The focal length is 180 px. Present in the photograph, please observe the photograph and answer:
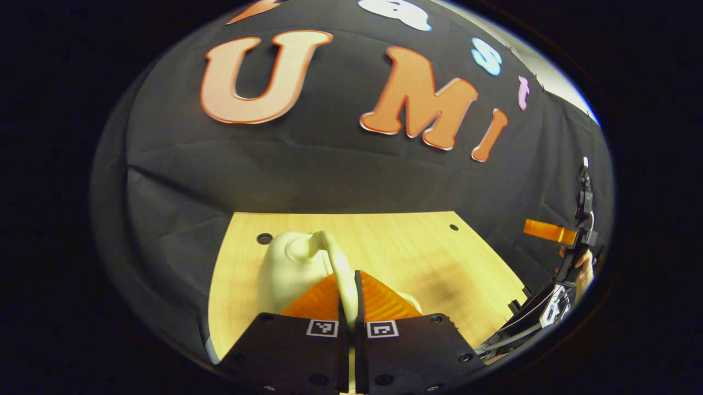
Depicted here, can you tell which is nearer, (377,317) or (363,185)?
(377,317)

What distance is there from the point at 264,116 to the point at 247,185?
0.776 feet

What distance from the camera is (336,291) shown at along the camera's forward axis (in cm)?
10.9

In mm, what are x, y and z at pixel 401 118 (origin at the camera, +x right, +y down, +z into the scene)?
(137, -251, 410)

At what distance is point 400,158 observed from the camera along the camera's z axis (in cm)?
50.6

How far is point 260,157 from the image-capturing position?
0.408 m

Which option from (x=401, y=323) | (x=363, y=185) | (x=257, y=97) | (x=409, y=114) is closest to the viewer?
(x=401, y=323)

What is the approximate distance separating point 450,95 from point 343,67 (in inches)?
11.50

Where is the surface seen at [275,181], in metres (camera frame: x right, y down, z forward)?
(-0.218, -0.063, 0.474)

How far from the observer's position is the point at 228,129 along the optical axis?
32.5cm

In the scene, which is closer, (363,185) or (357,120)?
(357,120)

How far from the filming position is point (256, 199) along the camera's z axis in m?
0.507

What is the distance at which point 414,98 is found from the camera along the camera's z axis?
1.189ft

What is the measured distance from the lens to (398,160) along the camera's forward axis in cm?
51.0

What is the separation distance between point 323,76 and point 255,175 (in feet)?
1.139

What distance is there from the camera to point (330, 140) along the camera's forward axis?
44.3 centimetres

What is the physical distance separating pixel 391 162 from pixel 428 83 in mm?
292

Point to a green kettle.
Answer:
(288, 269)
